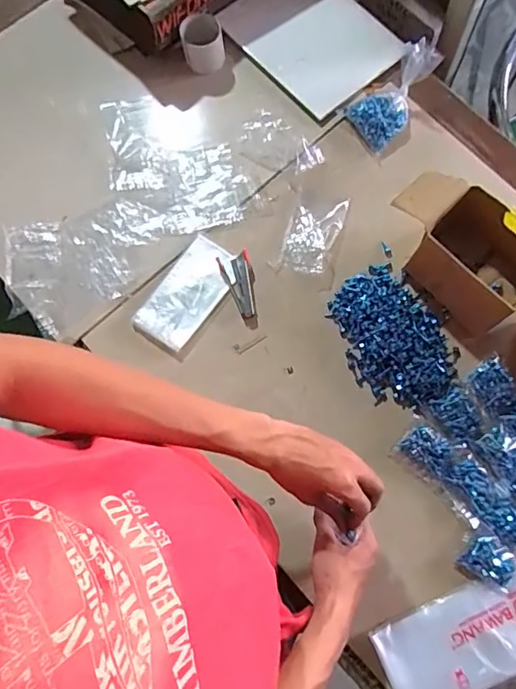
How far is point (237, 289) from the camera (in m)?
0.681
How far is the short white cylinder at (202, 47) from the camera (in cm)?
77.1
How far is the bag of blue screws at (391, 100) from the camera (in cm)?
74.5
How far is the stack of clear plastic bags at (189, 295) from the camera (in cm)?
69.5
